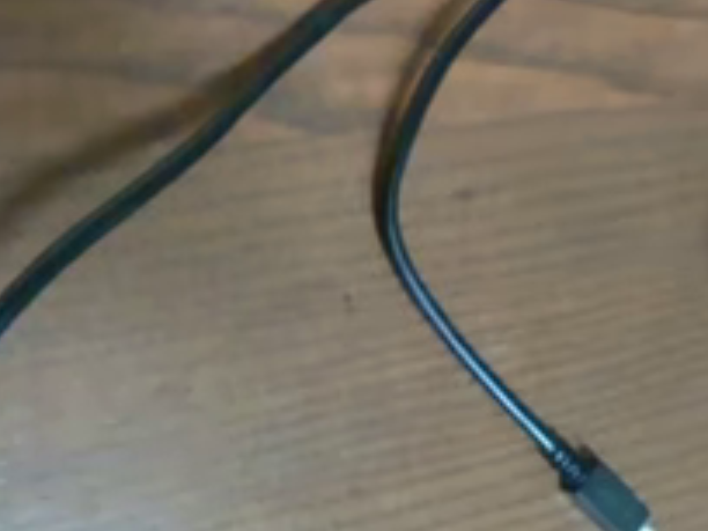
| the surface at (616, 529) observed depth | 259 millimeters |
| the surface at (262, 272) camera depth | 235 millimeters |
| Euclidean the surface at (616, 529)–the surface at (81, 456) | 123 millimeters |
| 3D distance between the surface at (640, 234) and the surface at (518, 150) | 39 millimeters |
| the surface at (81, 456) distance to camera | 217 millimeters |
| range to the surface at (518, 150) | 263 millimeters |
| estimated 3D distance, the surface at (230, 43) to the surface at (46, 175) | 47 millimeters |
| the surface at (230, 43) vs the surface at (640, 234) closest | The surface at (230, 43) |
